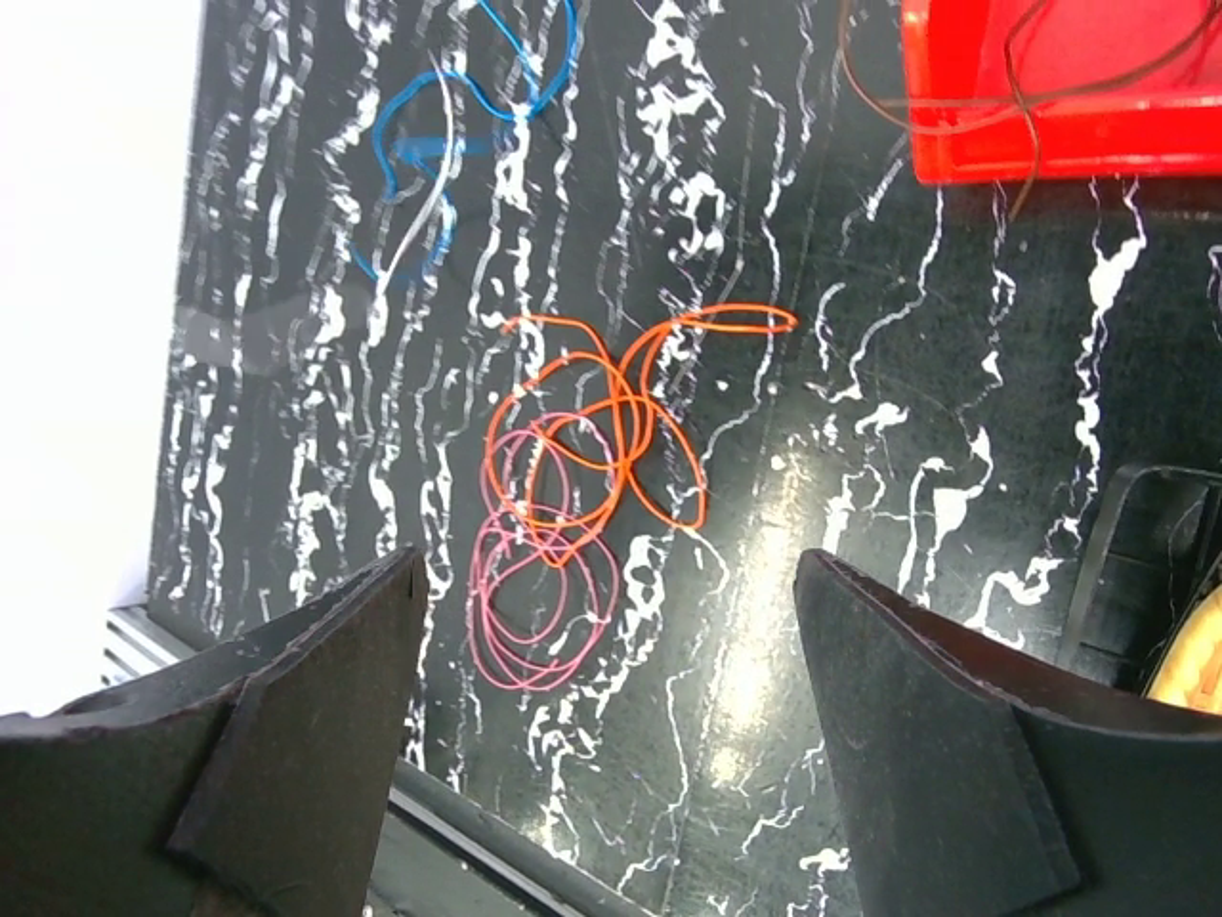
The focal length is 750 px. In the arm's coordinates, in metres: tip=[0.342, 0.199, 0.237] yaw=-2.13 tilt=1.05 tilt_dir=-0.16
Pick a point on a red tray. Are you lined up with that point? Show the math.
Red tray: pixel (1159, 125)
Going straight down, the gripper lands at: (893, 529)
Gap right in the image ≈ 0.101 m
Gap up in the image ≈ 0.136 m
Image right, in the arm's axes = (cos(yaw), sin(yaw)) = (cos(-2.13), sin(-2.13)) = (-0.531, -0.848)
Image up, in the arm's axes = (-sin(yaw), cos(yaw)) = (0.848, -0.531)
Move = gap right × image right + gap up × image up = 0.101 × (-0.531, -0.848) + 0.136 × (0.848, -0.531) = (0.062, -0.158) m
Target = tip + move = (0.342, 0.199) + (0.062, -0.158) = (0.404, 0.041) m
Length of the move = √(0.062² + (-0.158)²) = 0.170 m
Lined up (within 0.02 m)? 0.170 ≥ 0.02, so no
